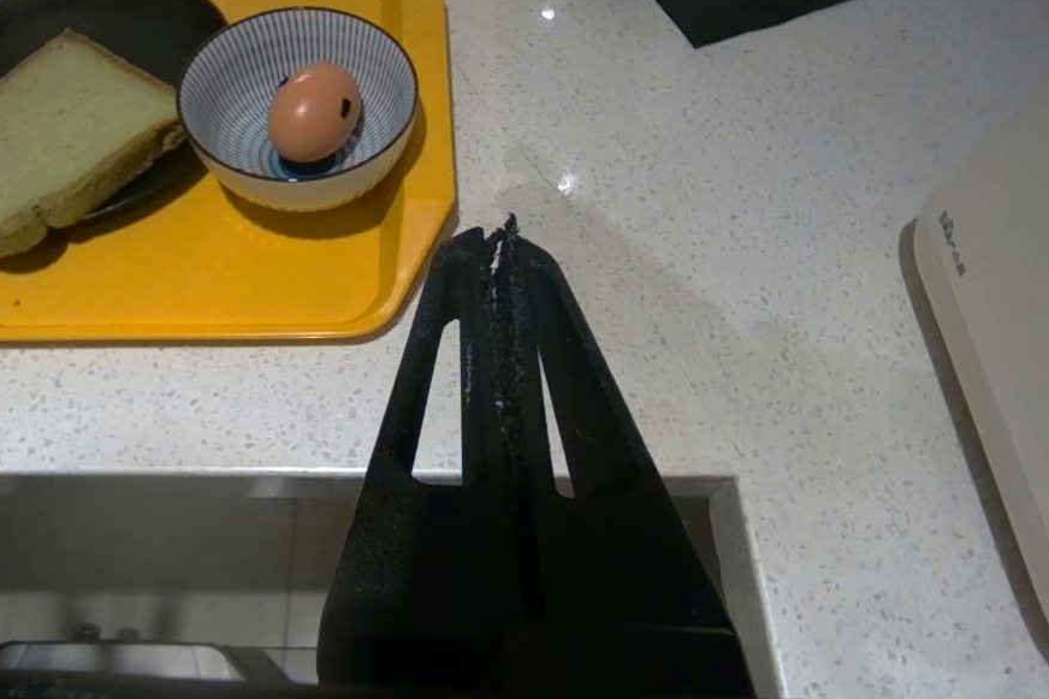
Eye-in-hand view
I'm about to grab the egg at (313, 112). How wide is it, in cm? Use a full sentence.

Width-wise, the egg at (313, 112) comes in at 5.1 cm.

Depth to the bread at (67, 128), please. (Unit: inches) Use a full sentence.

From the lens, the bread at (67, 128) is about 15.8 in away.

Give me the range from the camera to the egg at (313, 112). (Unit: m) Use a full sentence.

The depth of the egg at (313, 112) is 0.382 m.

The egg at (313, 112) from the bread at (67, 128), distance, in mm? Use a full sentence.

The distance separating the egg at (313, 112) and the bread at (67, 128) is roughly 132 mm.

